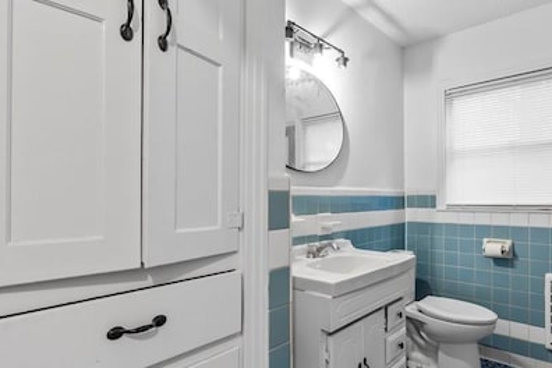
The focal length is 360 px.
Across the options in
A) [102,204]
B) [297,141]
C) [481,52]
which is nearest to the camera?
[102,204]

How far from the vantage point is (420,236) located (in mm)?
2744

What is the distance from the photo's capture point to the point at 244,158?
1.00m

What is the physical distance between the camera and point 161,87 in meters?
0.79

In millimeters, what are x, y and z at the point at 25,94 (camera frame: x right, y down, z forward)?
(-411, -147, 623)

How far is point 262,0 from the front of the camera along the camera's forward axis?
1.05 metres

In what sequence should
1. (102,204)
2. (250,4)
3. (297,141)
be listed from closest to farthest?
1. (102,204)
2. (250,4)
3. (297,141)

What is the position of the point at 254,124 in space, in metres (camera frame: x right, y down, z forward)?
(-0.06, -0.17, 1.02)

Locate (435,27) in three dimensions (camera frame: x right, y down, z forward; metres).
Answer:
(1.19, -1.15, 2.61)

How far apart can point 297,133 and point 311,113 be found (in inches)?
6.8

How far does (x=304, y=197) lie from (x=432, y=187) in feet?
4.18

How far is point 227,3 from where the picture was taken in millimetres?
964

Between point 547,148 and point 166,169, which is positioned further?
point 547,148

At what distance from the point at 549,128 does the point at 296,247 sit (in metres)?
1.86

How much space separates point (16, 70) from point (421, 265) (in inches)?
108

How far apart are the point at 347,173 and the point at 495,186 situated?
1100 mm

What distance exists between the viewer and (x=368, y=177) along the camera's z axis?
2504 mm

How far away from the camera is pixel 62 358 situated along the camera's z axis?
26.1 inches

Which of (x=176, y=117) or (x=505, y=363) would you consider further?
(x=505, y=363)

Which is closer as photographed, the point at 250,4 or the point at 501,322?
the point at 250,4

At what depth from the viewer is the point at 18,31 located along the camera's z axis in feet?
2.03

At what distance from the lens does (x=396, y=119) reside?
111 inches

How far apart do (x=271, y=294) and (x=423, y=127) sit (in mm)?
2236
